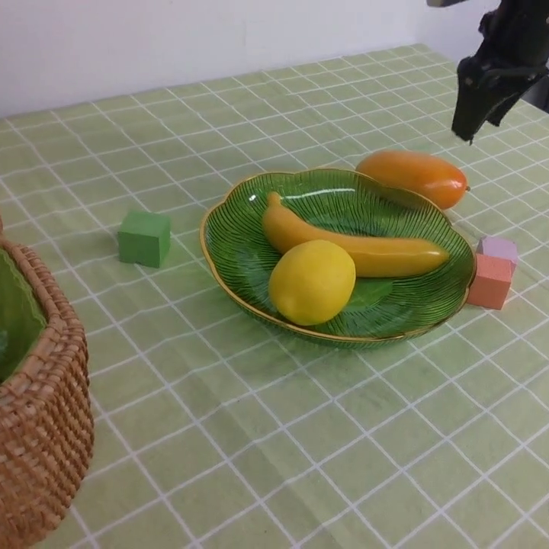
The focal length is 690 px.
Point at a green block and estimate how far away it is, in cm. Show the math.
Location: (143, 231)
Edge pixels: (139, 264), (148, 212)
Apparent size = √((148 - 139)² + (264 - 212)²) = 53 px
Real size ≈ 4.7 cm
Distance = focal length × real size / apparent size = 690 × 4.7 / 53 = 61.2 cm
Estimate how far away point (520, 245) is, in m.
0.78
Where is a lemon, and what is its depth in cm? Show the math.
Location: (313, 275)
Edge pixels: (286, 317), (339, 246)
Apparent size = √((339 - 286)² + (317 - 246)²) = 89 px
Real size ≈ 7.4 cm
Distance = focal length × real size / apparent size = 690 × 7.4 / 89 = 57.4 cm
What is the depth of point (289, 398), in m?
0.54
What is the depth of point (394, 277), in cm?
64.2
